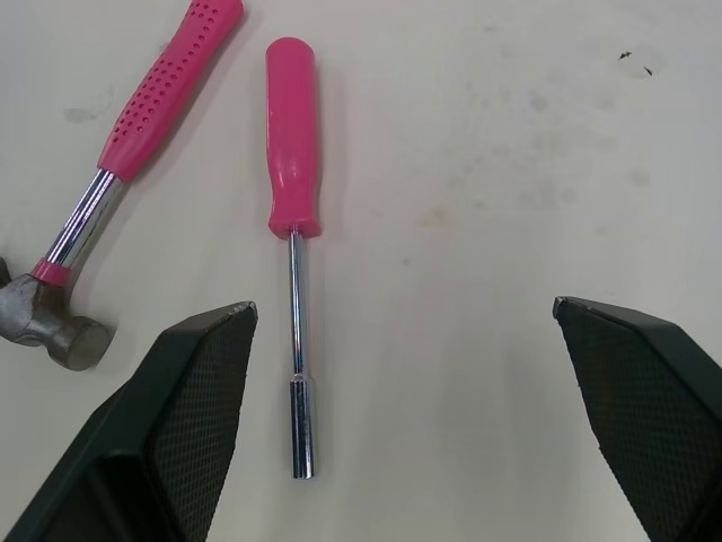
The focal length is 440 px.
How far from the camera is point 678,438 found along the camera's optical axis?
2.47 inches

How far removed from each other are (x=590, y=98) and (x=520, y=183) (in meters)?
0.047

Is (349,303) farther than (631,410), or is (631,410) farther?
(349,303)

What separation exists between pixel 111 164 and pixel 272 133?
0.235 feet

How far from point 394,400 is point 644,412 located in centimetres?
8.7

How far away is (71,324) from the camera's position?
157mm

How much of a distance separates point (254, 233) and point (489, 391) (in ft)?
0.338

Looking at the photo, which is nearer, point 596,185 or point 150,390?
point 150,390

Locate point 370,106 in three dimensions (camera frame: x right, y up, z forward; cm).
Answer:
(0.4, 6.7, 18.1)

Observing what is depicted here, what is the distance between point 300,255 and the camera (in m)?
0.162

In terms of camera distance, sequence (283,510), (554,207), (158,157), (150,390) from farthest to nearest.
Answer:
(158,157) > (554,207) > (283,510) > (150,390)

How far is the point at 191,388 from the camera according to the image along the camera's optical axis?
6.5 cm

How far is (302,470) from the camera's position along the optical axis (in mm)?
140

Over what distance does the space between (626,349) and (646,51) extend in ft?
0.527

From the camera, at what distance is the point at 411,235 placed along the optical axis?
16.4 centimetres

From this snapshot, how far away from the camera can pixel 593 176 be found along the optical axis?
16.4 cm

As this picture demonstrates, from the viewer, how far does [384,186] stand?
17.1cm

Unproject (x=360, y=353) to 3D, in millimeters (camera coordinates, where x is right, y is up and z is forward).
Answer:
(0, -29, 153)

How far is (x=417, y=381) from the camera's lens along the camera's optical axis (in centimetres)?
14.8

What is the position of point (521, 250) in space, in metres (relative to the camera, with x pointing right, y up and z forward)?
(0.058, 0.007, 0.158)

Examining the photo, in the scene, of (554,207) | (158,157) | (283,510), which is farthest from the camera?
(158,157)

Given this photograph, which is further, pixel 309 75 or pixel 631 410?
pixel 309 75

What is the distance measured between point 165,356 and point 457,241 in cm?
11.7
